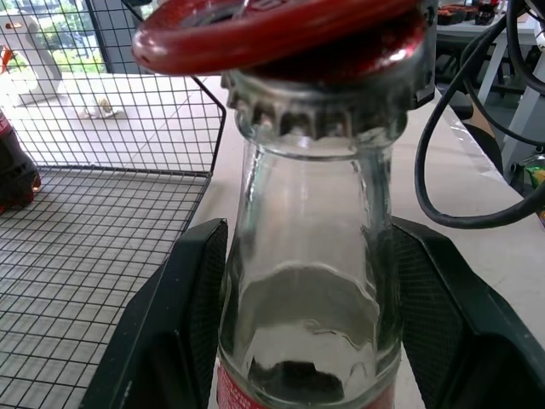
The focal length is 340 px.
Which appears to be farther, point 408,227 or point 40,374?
point 40,374

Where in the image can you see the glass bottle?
(306,281)

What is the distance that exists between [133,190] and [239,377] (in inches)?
11.20

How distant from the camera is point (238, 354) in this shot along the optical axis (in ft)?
0.25

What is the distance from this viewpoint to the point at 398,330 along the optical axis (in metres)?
0.08

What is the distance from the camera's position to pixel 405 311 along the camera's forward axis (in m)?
0.08

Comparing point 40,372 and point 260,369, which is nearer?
point 260,369

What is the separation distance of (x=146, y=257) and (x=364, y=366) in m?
0.21

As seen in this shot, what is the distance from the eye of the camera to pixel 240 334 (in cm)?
7.5

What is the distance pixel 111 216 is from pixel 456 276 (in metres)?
0.29

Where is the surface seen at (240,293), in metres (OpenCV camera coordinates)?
(-0.007, 0.019, 0.074)

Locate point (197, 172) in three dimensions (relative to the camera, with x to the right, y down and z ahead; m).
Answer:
(-0.074, -0.034, 0.331)

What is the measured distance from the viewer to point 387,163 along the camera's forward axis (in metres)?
0.07

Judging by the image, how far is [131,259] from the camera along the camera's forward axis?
253mm

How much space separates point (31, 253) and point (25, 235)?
29 mm

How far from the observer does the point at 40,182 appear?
332mm

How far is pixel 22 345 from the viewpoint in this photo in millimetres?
201

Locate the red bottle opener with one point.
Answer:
(272, 30)

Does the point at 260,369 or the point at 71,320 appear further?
the point at 71,320
